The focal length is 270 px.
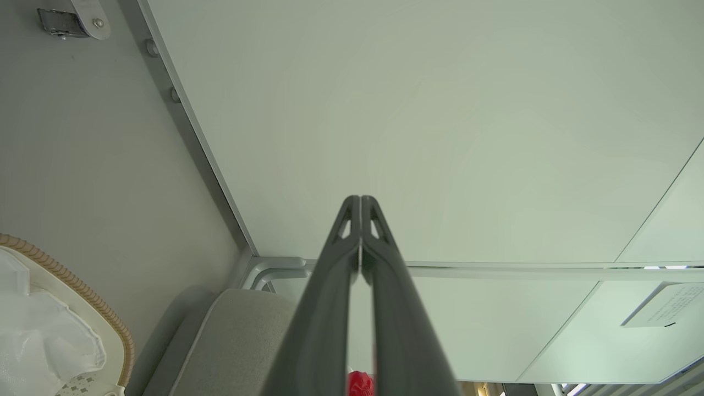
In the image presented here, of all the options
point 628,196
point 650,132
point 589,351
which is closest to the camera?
point 650,132

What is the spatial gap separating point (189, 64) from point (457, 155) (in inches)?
24.21

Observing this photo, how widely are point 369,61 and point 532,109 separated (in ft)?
1.113

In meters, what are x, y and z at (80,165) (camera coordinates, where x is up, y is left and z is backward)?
(0.037, 0.476, -0.441)

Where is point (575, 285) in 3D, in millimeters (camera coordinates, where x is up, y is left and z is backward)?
(-326, -732, -856)

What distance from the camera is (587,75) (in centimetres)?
47.5

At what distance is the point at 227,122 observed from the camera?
2.047ft

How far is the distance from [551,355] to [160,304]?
59.76 inches

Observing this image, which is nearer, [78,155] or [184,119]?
[78,155]

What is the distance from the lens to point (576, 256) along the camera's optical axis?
777 millimetres

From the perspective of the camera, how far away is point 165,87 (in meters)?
0.634

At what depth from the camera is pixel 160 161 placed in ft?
2.026

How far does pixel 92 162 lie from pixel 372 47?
1.820 feet

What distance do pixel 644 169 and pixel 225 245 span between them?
3.748 feet

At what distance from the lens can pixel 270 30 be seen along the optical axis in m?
0.497

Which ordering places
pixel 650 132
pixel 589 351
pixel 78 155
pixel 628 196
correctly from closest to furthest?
1. pixel 78 155
2. pixel 650 132
3. pixel 628 196
4. pixel 589 351

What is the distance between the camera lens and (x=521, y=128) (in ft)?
1.817

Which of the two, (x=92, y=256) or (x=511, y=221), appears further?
(x=511, y=221)

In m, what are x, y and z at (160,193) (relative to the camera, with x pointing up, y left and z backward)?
(-0.015, 0.454, -0.616)

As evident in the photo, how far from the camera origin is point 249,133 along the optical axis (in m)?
0.637

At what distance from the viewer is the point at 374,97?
0.557 m

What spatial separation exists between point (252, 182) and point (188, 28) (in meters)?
0.374

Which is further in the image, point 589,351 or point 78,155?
point 589,351
